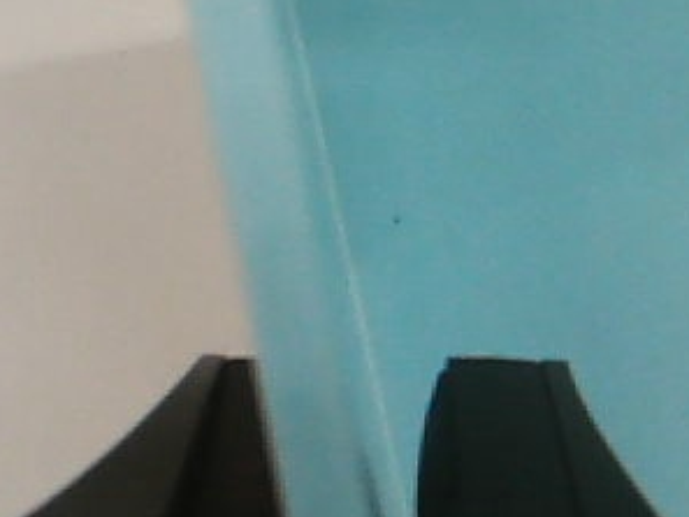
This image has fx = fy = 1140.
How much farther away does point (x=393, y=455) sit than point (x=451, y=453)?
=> about 105mm
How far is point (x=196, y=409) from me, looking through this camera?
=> about 103mm
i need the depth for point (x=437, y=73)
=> about 189mm
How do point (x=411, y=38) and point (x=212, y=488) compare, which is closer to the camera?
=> point (x=212, y=488)
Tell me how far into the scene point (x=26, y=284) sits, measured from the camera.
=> about 271mm
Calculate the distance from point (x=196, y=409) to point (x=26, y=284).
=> about 179mm
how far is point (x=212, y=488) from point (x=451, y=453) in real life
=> about 19mm
